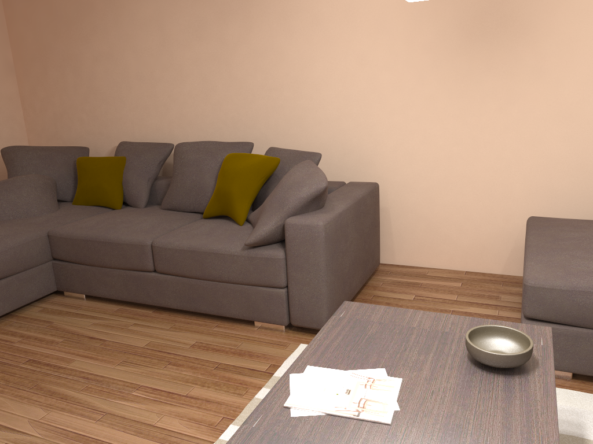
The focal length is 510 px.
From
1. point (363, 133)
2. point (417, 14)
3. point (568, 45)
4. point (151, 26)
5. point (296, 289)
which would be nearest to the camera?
point (296, 289)

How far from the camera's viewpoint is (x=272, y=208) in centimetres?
319

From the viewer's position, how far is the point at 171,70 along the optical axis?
4.82 metres

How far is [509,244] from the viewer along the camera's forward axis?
3.97 meters

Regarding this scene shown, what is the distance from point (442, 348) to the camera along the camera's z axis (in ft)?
6.22

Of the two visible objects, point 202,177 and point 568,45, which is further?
point 202,177

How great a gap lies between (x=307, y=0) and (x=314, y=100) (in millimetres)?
786

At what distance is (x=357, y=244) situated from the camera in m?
3.59

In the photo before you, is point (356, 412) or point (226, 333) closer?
point (356, 412)

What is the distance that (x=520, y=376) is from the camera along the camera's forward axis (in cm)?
170

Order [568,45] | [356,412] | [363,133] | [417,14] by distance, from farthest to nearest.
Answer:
1. [363,133]
2. [417,14]
3. [568,45]
4. [356,412]

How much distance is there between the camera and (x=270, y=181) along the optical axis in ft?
12.7

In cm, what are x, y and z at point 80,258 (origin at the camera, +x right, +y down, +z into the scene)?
(-162, 28, 385)

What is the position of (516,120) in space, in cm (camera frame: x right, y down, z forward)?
(160, -74, 373)

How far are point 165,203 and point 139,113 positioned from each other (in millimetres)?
1251

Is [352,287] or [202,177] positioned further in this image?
[202,177]

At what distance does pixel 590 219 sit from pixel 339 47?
2248mm

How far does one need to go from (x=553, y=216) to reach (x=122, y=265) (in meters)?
3.17

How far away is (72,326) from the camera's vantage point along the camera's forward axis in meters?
3.55

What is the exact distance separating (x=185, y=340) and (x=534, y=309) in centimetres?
205

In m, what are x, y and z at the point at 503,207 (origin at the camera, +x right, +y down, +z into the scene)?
(1.58, -0.11, 3.92)

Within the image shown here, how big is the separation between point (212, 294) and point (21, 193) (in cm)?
207

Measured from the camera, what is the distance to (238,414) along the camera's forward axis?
8.17 ft
